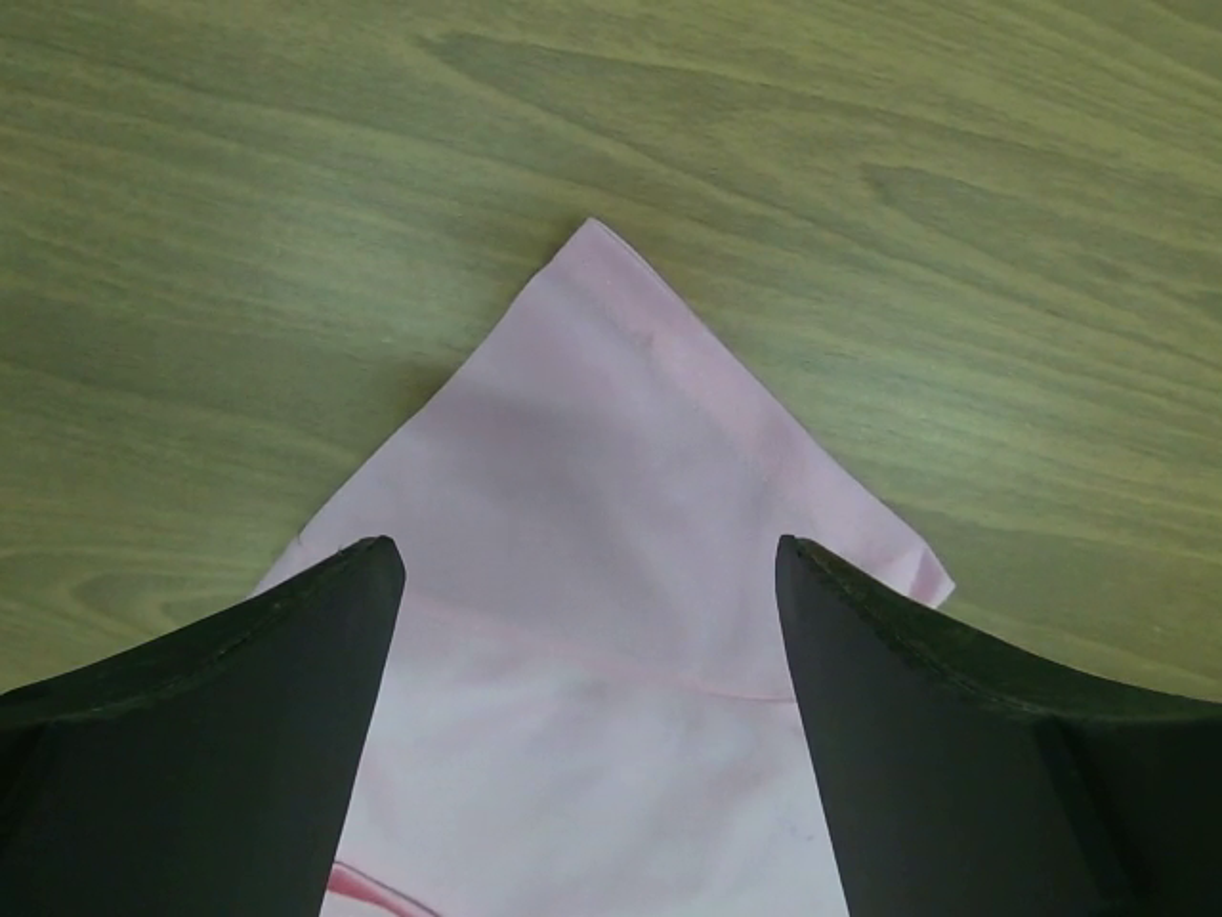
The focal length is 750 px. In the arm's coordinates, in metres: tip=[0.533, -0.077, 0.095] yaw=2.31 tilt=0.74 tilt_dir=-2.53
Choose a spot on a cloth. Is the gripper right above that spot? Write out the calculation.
Cloth: at (587, 744)
Where the gripper would land: (567, 487)
Gap right in the image ≈ 0.005 m
Gap up in the image ≈ -0.085 m
Image right, in the arm's axes = (cos(yaw), sin(yaw)) = (cos(2.31), sin(2.31)) = (-0.674, 0.739)
Image up, in the arm's axes = (-sin(yaw), cos(yaw)) = (-0.739, -0.674)
Move = gap right · image right + gap up · image up = 0.005 · (-0.674, 0.739) + (-0.085) · (-0.739, -0.674) = (0.059, 0.061) m
Target = tip + move = (0.533, -0.077) + (0.059, 0.061) = (0.592, -0.016) m
Distance to move = √(0.059² + 0.061²) = 0.085 m
Lined up (within 0.02 m)? 0.085 ≥ 0.02, so no
